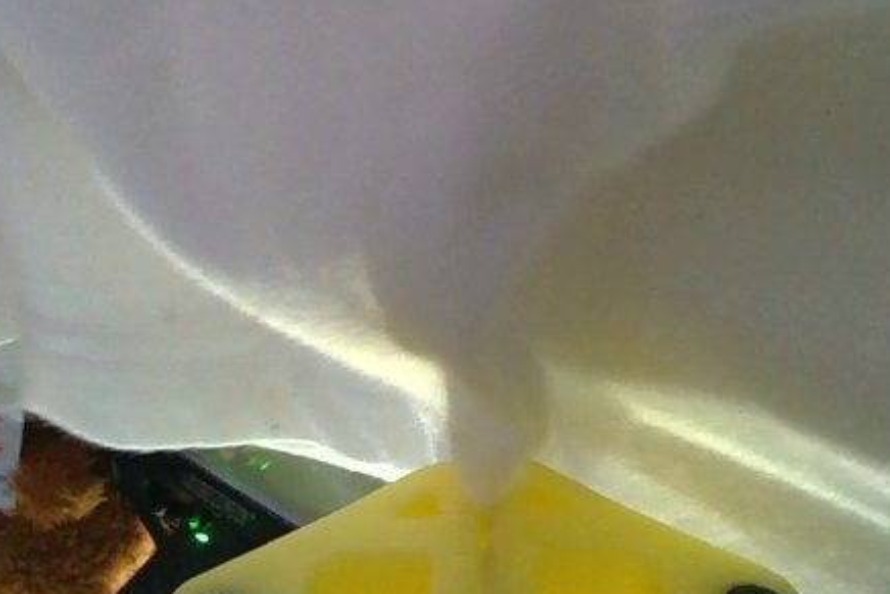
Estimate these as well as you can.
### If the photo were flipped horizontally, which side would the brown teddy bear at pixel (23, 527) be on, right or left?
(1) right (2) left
(1)

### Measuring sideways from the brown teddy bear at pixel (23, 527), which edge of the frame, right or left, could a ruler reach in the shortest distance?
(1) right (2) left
(2)

